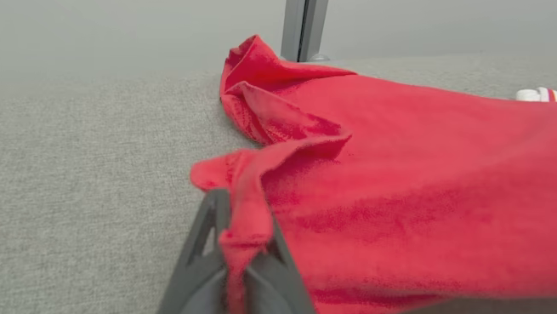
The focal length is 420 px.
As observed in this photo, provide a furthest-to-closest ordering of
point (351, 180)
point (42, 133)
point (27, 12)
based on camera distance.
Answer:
point (27, 12), point (42, 133), point (351, 180)

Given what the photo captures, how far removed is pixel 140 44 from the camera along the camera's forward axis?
586 mm

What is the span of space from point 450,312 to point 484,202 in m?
0.043

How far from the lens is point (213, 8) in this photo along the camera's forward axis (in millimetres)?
585

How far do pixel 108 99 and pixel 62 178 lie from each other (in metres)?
0.099

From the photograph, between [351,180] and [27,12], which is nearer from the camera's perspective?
[351,180]

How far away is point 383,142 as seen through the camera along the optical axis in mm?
215

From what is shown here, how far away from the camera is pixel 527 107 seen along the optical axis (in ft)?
0.800

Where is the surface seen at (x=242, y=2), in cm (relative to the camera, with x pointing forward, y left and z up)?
(59.2, 5.1, 21.8)

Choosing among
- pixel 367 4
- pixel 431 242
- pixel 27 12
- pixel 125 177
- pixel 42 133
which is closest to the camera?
pixel 431 242

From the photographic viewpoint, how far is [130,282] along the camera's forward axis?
0.152 meters

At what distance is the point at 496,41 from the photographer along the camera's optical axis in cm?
75.4

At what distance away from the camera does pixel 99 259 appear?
16.0 cm

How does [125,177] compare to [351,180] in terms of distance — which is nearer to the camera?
[351,180]

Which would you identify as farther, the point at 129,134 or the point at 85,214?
the point at 129,134

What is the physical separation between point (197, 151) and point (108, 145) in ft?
0.167

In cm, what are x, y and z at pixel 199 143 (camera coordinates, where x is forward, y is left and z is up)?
(23.2, 4.4, 0.8)

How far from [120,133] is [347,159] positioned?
0.132 m

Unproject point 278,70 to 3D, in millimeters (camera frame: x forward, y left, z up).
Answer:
(271, 0, 56)

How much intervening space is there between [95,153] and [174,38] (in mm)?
415

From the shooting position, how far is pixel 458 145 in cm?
21.0

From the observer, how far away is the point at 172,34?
1.940 feet
